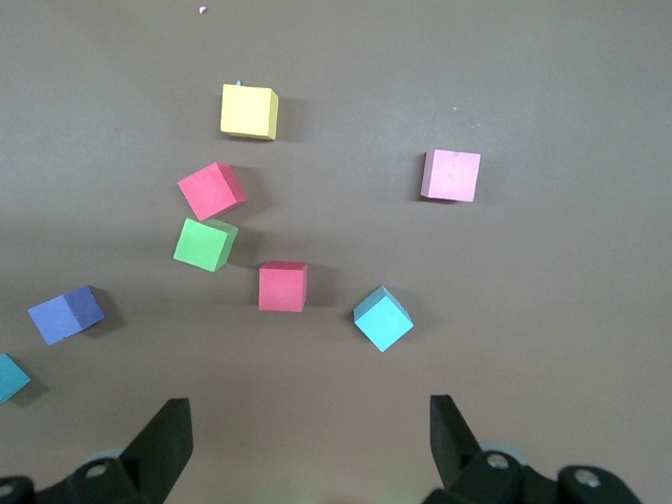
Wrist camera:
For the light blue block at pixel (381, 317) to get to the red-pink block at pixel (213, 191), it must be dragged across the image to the left.
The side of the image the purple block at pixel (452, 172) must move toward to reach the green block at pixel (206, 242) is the left.
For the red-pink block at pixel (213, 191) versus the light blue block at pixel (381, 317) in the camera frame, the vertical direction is up.
